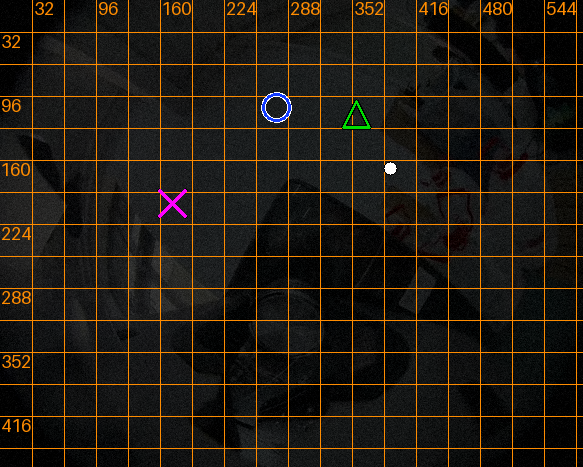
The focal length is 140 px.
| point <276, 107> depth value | 0.826 meters |
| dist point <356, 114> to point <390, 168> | 0.452 meters |
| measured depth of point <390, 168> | 0.711 meters |
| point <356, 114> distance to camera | 0.720 meters |
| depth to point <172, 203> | 1.055 meters |
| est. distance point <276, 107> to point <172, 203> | 1.247 meters |
